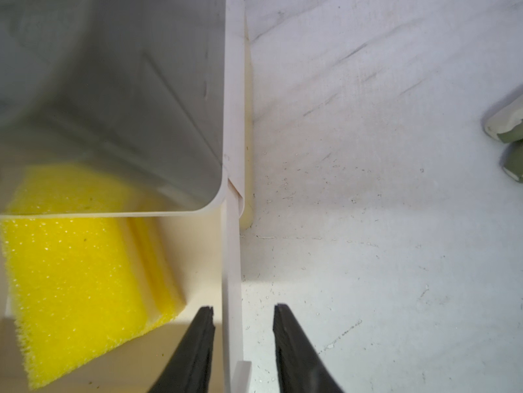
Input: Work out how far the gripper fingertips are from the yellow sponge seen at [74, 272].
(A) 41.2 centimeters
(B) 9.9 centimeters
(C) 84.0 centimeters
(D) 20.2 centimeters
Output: B
